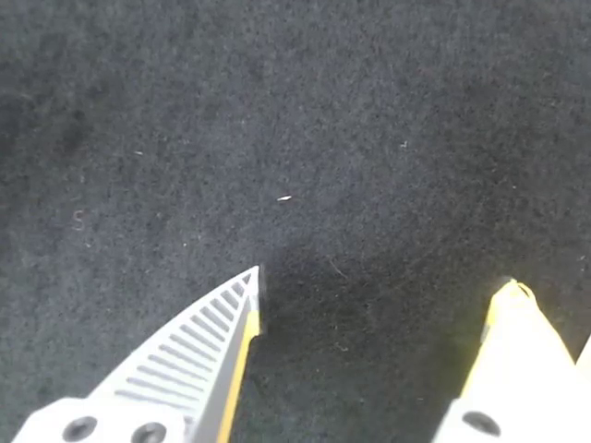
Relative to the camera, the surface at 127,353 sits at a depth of 13.4 centimetres.
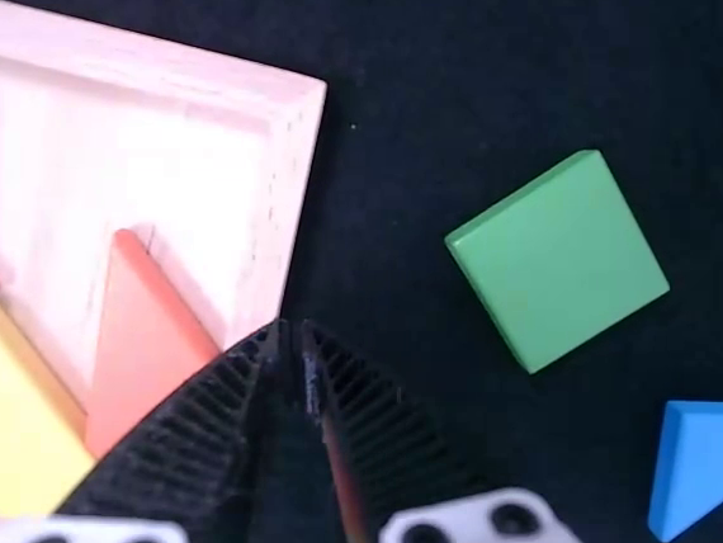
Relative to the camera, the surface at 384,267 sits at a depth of 13.0 centimetres.
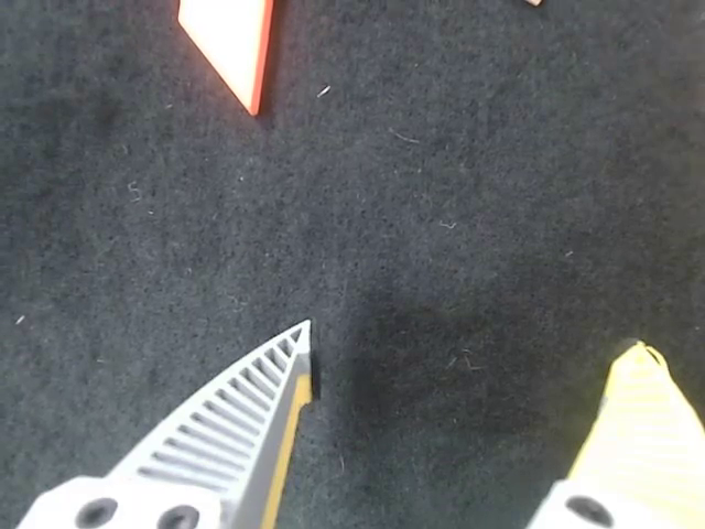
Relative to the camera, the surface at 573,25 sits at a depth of 14.2 centimetres.
